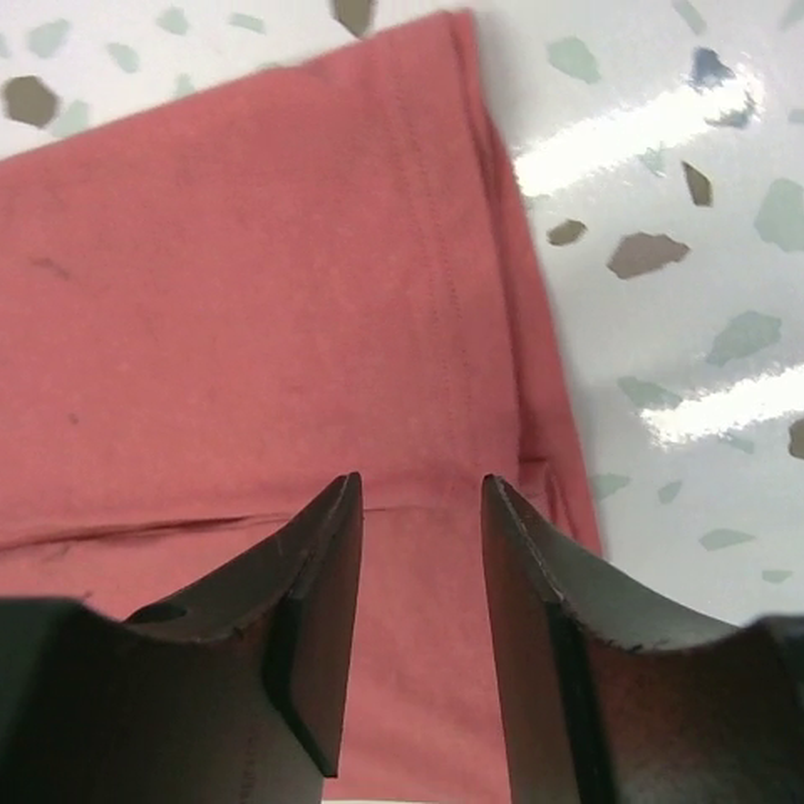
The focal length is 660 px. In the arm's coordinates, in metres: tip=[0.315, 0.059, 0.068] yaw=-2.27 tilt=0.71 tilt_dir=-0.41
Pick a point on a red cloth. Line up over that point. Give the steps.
Red cloth: at (257, 288)
Where the gripper would land: (466, 433)
Gap right in the picture ≈ -0.067 m
Gap up in the picture ≈ 0.044 m
Picture right, in the arm's axes = (cos(yaw), sin(yaw)) = (cos(-2.27), sin(-2.27)) = (-0.644, -0.765)
Picture up, in the arm's axes = (-sin(yaw), cos(yaw)) = (0.765, -0.644)
Move = gap right × picture right + gap up × picture up = -0.067 × (-0.644, -0.765) + 0.044 × (0.765, -0.644) = (0.077, 0.023) m
Goal = tip + move = (0.315, 0.059) + (0.077, 0.023) = (0.392, 0.082) m
Length of the move = √(0.077² + 0.023²) = 0.080 m
Lined up to begin with (within 0.02 m)? 0.080 ≥ 0.02, so no
